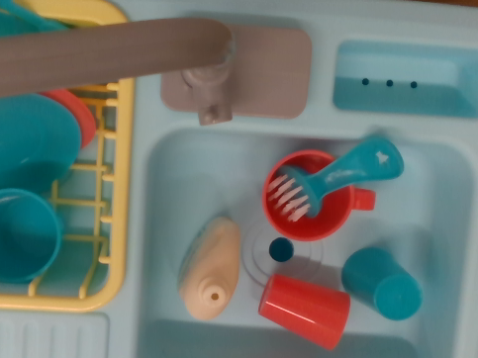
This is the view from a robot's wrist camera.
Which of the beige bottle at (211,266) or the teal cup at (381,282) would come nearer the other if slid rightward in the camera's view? The beige bottle.
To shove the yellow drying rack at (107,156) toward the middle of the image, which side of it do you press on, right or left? Left.
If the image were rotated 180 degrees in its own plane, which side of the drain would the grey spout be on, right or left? Right.
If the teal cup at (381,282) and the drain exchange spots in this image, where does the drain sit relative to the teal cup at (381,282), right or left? Right.
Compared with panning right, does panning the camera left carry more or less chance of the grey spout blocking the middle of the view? More.
